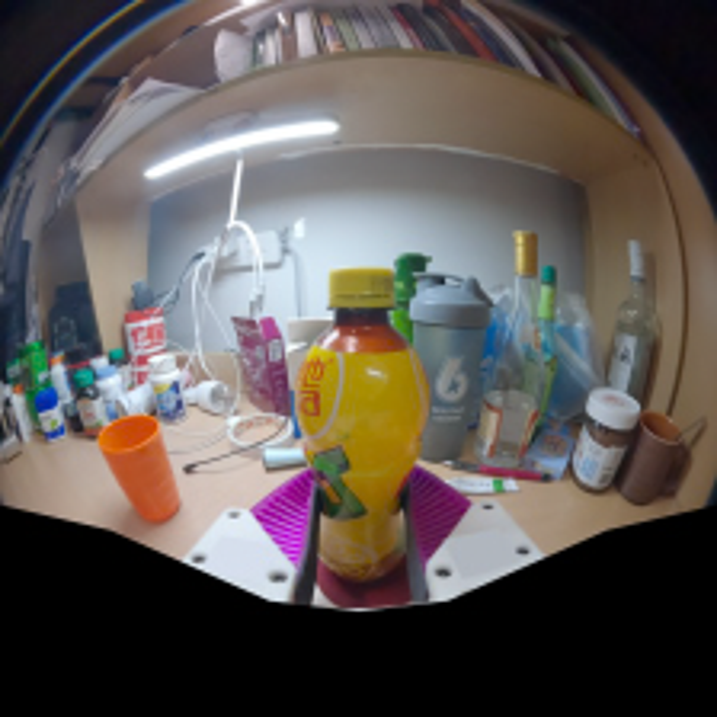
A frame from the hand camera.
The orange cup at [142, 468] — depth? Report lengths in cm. About 17.0 cm.
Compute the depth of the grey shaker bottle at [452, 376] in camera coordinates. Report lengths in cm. About 28.6 cm.
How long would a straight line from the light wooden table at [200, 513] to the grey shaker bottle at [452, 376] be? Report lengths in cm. About 30.3 cm.
